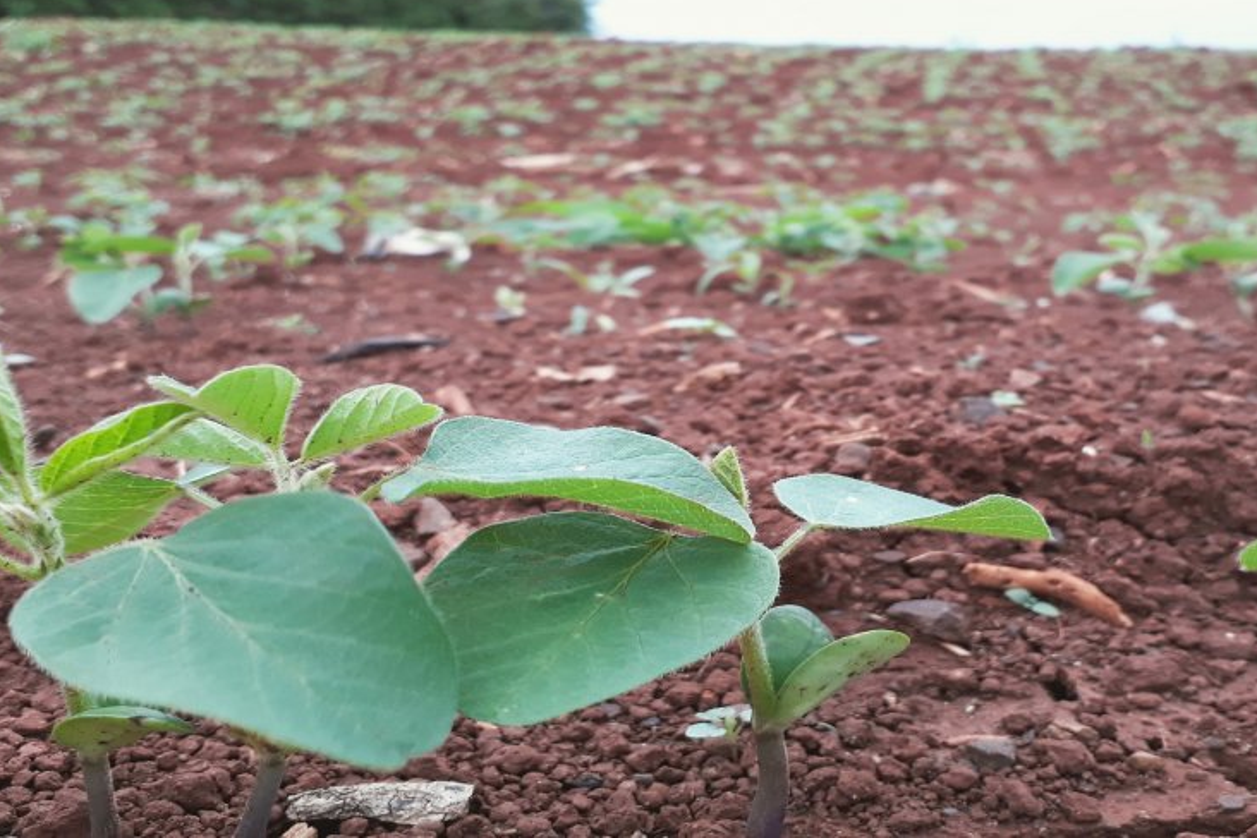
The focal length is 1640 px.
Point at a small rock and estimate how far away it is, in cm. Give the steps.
Pixel: (385, 801)
Edges: (289, 804), (473, 797)
Apparent span = √((473 − 289)² + (804 − 797)²) = 184 px
Real span ≈ 2.6 cm
Distance = focal length × real span ÷ apparent span = 1640 × 2.6 ÷ 184 = 23.2 cm
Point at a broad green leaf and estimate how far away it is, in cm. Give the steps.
Pixel: (258, 629)
Edges: (28, 595), (452, 656)
Apparent span = √((452 − 28)² + (656 − 595)²) = 428 px
Real span ≈ 4.2 cm
Distance = focal length × real span ÷ apparent span = 1640 × 4.2 ÷ 428 = 16.1 cm
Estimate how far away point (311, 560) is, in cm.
16.6
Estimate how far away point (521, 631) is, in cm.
18.8
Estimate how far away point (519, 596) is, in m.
0.193
